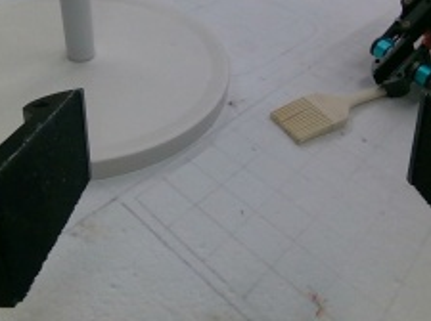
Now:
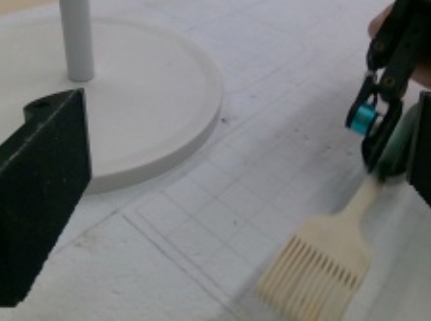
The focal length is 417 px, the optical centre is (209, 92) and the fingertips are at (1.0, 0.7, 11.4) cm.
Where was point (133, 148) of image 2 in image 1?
[134, 131]
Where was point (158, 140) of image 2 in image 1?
[160, 124]
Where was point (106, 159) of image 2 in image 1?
[105, 143]
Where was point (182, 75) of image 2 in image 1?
[188, 56]
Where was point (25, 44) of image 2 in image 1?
[23, 23]
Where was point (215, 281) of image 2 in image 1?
[220, 276]
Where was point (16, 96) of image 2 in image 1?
[11, 77]
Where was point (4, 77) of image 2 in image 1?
[0, 56]
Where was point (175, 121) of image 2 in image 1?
[179, 104]
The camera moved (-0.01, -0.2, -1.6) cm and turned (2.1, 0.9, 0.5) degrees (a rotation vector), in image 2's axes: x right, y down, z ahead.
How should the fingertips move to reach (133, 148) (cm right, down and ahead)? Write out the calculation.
Same point in image 1: (134, 131)
Lens distortion: small
Corrected for the turn = (134, 131) rotated by (-2.1, -0.9, -0.5) degrees = (127, 147)
Disparity in x = 127 - 133 = -6 px, too small to triangulate
Depth by eye ≈ 24.6 cm
Right of the camera = (x - centre x) * depth / focal length = (133 - 209) * 24.6 / 417 = -4.5 cm
Down from the camera = (y - centre y) * depth / focal length = (148 - 92) * 24.6 / 417 = 3.3 cm
From the fingertips = (right, down, depth) - fingertips = (-4.5, 3.3, 24.6) - (1.0, 0.7, 11.4) = (-5.5, 2.6, 13.2) cm
Is that point where the fingertips would close? no
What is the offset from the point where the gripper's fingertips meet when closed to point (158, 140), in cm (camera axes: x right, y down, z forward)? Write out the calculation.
Same point in image 1: (160, 124)
Lens distortion: small
Corrected for the turn = (160, 124) rotated by (-2.1, -0.9, -0.5) degrees = (154, 140)
Disparity in x = 154 - 158 = -4 px, too small to triangulate
Depth by eye ≈ 25.4 cm
Right of the camera = (x - centre x) * depth / focal length = (158 - 209) * 25.4 / 417 = -3.1 cm
Down from the camera = (y - centre y) * depth / focal length = (140 - 92) * 25.4 / 417 = 2.9 cm
From the fingertips = (right, down, depth) - fingertips = (-3.1, 2.9, 25.4) - (1.0, 0.7, 11.4) = (-4.1, 2.2, 14.0) cm
Is that point where the fingertips would close? no
